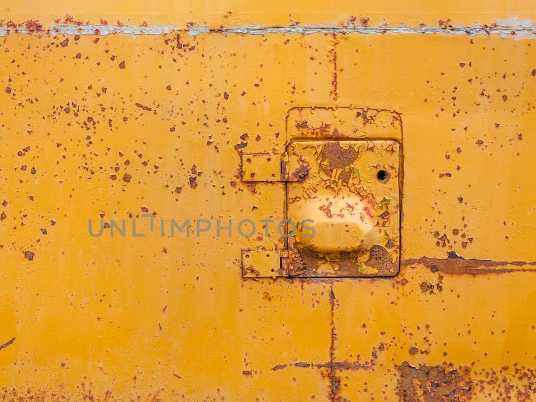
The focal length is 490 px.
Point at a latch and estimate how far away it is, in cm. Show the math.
Pixel: (331, 209)
Opposite edges: (244, 277), (400, 148)
Apparent size = √((400 − 244)² + (277 − 148)²) = 202 px
Physical size ≈ 25.0 cm
Distance = focal length × physical size ÷ apparent size = 490 × 25.0 ÷ 202 = 60.6 cm
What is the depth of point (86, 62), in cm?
60.6
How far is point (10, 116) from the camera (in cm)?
60.7
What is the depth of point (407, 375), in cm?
62.0
